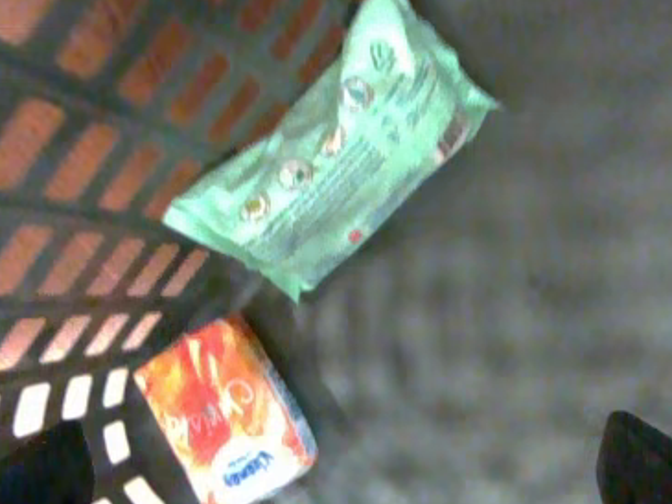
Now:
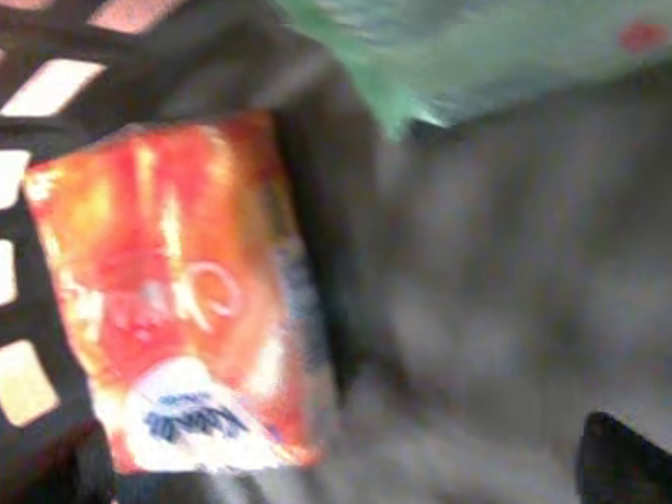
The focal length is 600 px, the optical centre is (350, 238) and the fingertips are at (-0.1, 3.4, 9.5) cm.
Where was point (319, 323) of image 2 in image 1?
[291, 396]
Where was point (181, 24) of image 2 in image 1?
[191, 287]
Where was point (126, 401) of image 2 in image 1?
[210, 472]
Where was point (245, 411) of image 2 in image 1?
[270, 446]
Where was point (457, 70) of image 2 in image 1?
[306, 263]
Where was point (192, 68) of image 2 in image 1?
[199, 304]
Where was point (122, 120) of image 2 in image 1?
[170, 338]
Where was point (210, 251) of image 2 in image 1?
[234, 374]
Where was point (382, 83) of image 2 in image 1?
[286, 277]
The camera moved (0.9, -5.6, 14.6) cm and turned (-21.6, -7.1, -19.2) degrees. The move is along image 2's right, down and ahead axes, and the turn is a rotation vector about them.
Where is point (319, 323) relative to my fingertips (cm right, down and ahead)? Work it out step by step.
In image 1: (291, 396)
Lens distortion: small
With the camera's turn undone = (291, 396) rotated by (21.6, 7.1, 19.2) degrees = (356, 155)
Parallax in y = 155 − 323 = -168 px
Pixels from centre = 155 − 238 = -83 px
Depth = (focal length × move down − pixels from centre × move ahead) ÷ parallax = (600 × (-5.6) − (-83) × 14.6) ÷ (-168) = (-3360 − (-1211.8)) ÷ (-168) = -2148.2 ÷ (-168) = 12.8 cm
Right of the camera = (x − centre x) × depth ÷ focal length = (319 − 350) × 12.8 ÷ 600 = -0.7 cm
Down from the camera = (y − centre y) × depth ÷ focal length = (323 − 238) × 12.8 ÷ 600 = 1.8 cm
Offset = (right, down, depth) − fingertips = (-0.7, 1.8, 12.8) − (-0.1, 3.4, 9.5) = (-0.6, -1.6, 3.3) cm
Between the fingers? no
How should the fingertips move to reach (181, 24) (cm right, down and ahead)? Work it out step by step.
In image 1: (191, 287)
Lens distortion: small
With the camera's turn undone = (191, 287) rotated by (21.6, 7.1, 19.2) degrees = (293, 16)
Parallax in x = 293 − 181 = 112 px
Pixels from centre = 293 − 350 = -57 px
Depth = (focal length × move right − pixels from centre × move ahead) ÷ parallax = (600 × 0.9 − (-57) × 14.6) ÷ 112 = (540 − (-832.2)) ÷ 112 = 1372.2 ÷ 112 = 12.3 cm
Right of the camera = (x − centre x) × depth ÷ focal length = (181 − 350) × 12.3 ÷ 600 = -3.5 cm
Down from the camera = (y − centre y) × depth ÷ focal length = (24 − 238) × 12.3 ÷ 600 = -4.4 cm
Offset = (right, down, depth) − fingertips = (-3.5, -4.4, 12.3) − (-0.1, 3.4, 9.5) = (-3.4, -7.8, 2.8) cm
Between the fingers? no
